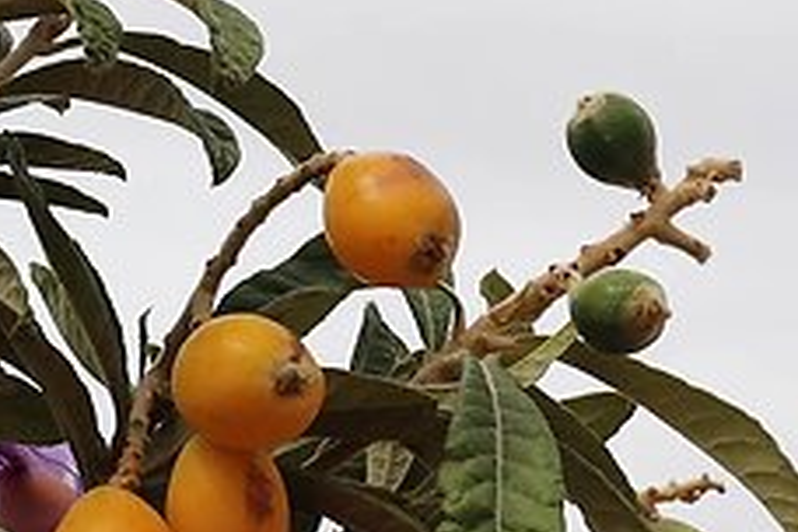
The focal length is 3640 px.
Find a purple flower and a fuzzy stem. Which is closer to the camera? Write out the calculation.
Purple flower: at (22, 484), depth ≈ 107.5 cm
Fuzzy stem: at (204, 309), depth ≈ 91.7 cm
Comparison: 91.7 < 107.5
Closer to the camera: fuzzy stem
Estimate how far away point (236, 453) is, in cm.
88.6
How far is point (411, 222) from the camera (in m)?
0.88
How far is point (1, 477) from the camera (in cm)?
107.8
